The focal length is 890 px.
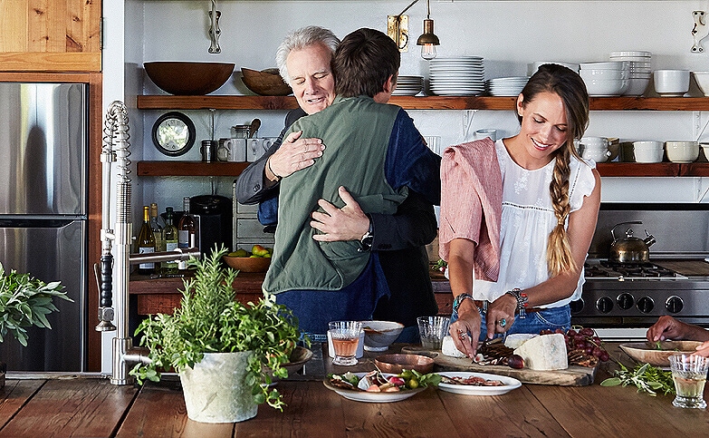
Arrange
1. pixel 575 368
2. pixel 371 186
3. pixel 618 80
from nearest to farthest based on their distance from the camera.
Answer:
pixel 575 368, pixel 371 186, pixel 618 80

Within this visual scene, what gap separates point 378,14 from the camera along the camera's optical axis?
4.42 m

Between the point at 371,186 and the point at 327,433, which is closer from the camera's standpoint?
the point at 327,433

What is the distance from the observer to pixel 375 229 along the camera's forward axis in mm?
2387

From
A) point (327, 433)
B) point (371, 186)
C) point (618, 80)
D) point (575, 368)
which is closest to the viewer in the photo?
point (327, 433)

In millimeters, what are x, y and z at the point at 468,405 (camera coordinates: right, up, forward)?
(234, -383, 1818)

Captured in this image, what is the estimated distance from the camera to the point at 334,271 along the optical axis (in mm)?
2389

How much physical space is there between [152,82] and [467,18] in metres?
1.61

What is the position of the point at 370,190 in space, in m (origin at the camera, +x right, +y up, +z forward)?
(0.04, 0.08, 2.43)

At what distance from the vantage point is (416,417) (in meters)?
1.73

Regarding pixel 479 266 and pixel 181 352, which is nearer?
pixel 181 352

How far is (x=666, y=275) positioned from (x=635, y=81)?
0.98m

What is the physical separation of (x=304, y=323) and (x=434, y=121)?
7.45 ft

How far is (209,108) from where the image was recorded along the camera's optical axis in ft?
13.4

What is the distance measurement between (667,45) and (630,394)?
9.97 feet

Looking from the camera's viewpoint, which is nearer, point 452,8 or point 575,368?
point 575,368

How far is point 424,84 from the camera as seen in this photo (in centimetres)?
441

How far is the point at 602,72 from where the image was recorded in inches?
163

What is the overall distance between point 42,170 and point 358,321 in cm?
210

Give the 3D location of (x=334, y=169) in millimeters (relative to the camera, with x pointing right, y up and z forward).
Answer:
(-53, 133, 2369)

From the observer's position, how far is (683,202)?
14.9 ft

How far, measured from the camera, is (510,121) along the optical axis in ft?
14.8

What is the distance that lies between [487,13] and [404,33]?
51cm
